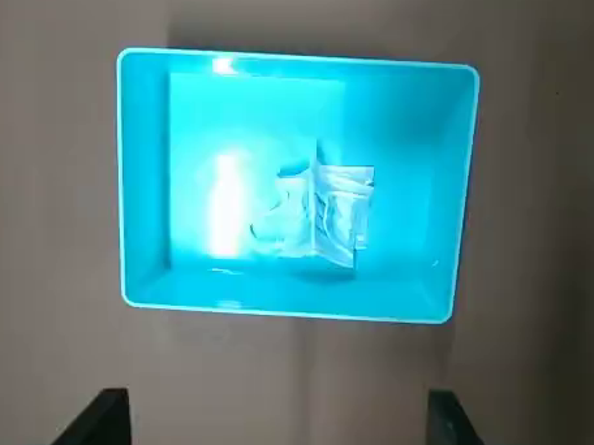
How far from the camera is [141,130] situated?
1.664 feet

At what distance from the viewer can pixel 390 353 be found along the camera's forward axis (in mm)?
600

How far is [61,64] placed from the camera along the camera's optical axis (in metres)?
0.553

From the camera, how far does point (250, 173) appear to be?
567mm

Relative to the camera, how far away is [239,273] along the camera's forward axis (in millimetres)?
586

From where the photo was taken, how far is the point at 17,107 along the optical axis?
0.563 metres

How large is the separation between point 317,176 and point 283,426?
314 millimetres

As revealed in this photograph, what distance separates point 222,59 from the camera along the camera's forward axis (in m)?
0.477

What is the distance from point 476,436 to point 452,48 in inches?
19.60

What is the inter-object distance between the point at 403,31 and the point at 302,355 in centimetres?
38.3

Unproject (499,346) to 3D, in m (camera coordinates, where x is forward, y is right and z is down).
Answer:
(0.593, 0.242, 0.149)

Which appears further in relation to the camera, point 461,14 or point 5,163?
point 5,163

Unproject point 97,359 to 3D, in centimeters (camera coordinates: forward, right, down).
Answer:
(61.5, -24.4, 16.8)

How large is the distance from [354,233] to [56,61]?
1.230ft

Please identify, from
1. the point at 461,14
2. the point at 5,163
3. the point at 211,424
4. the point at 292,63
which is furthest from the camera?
the point at 211,424

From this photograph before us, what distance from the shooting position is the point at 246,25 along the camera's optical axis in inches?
21.20

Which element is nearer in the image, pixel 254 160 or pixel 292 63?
pixel 292 63

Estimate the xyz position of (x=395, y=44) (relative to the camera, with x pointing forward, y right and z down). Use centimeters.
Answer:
(53.6, 10.4, -18.8)

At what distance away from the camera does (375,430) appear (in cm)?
61.9

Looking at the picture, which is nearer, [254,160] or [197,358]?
[254,160]

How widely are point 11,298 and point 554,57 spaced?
67.4 cm

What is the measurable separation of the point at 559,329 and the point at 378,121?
1.073 ft

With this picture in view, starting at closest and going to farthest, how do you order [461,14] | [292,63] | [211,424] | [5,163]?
[292,63]
[461,14]
[5,163]
[211,424]
